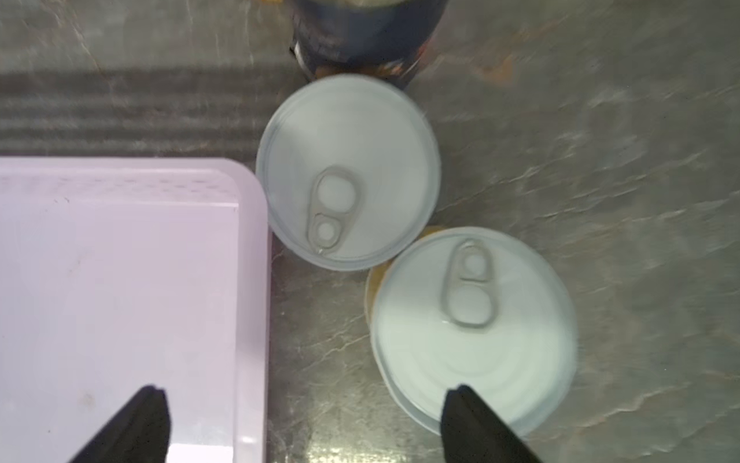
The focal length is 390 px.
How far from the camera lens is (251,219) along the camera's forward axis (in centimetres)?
15.2

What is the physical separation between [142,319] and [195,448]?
0.238 ft

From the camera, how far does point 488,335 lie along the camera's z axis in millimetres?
167

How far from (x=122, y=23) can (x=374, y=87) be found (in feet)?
0.57

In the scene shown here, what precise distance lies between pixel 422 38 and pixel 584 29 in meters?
0.12

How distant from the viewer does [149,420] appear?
8.3 cm

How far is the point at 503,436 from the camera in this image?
0.09 m

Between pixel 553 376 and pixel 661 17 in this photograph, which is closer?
pixel 553 376

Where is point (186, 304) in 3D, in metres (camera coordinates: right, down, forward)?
(-0.105, 0.038, 0.210)

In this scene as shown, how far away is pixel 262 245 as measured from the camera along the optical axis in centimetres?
15.2

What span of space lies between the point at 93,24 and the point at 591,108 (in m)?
0.29

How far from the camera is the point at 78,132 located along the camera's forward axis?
0.675 ft

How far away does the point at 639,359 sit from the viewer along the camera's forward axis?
22.9 cm

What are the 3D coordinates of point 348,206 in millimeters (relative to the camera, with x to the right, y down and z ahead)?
(-10, -10, 159)

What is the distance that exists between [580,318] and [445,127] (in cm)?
11.4

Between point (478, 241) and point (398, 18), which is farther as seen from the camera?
point (478, 241)

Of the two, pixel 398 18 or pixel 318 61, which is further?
pixel 318 61

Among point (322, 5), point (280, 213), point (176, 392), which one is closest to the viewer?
point (322, 5)

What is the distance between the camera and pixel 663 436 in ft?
0.76

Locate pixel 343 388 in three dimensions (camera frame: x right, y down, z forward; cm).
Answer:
(-1.6, 7.8, 22.0)

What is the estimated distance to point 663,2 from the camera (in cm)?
22.8

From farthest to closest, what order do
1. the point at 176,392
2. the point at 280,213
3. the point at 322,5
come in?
the point at 176,392 → the point at 280,213 → the point at 322,5

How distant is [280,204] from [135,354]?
0.443ft
